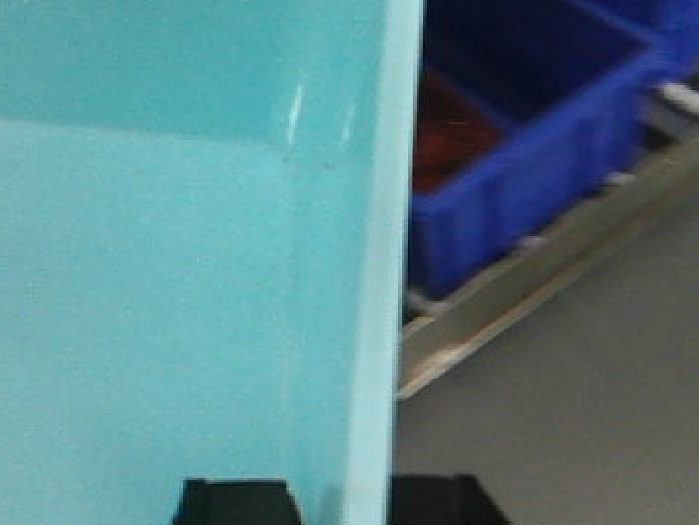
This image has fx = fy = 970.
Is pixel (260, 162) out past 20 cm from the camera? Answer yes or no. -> yes
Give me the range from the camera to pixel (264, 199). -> 23.8 cm
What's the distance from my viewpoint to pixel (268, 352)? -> 22.0 cm
